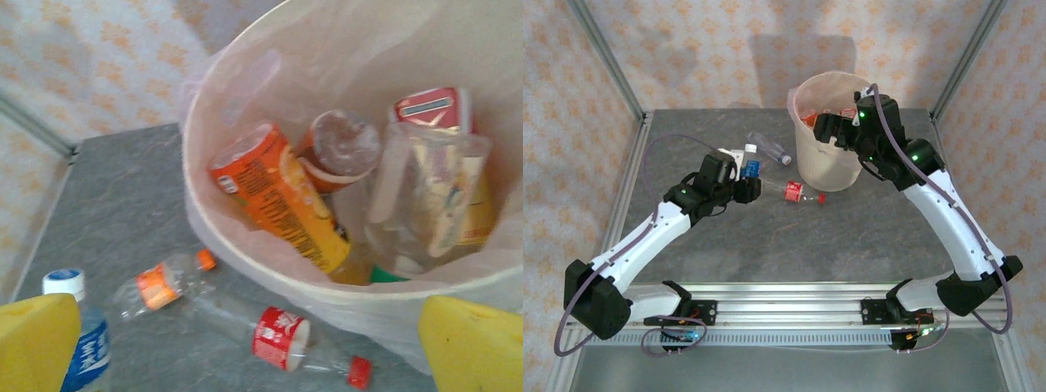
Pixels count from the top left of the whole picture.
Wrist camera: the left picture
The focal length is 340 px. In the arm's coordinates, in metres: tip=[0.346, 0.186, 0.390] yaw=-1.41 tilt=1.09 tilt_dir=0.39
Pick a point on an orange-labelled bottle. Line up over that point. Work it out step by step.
Orange-labelled bottle: at (162, 282)
Spot straight below the gripper: (381, 383)
Error right in the picture ≈ -0.271 m
Error up in the picture ≈ 0.129 m
Picture right, in the arm's axes = (cos(yaw), sin(yaw)) = (cos(-1.41), sin(-1.41)) = (0.160, -0.987)
Picture up, in the arm's axes = (-sin(yaw), cos(yaw)) = (0.987, 0.160)
Move = error right × picture right + error up × picture up = -0.271 × (0.160, -0.987) + 0.129 × (0.987, 0.160) = (0.084, 0.288) m
New position = tip + move = (0.346, 0.186) + (0.084, 0.288) = (0.430, 0.474) m
Length of the move = √(0.084² + 0.288²) = 0.300 m
Lined up before the move (within 0.02 m)? 0.300 ≥ 0.02, so no
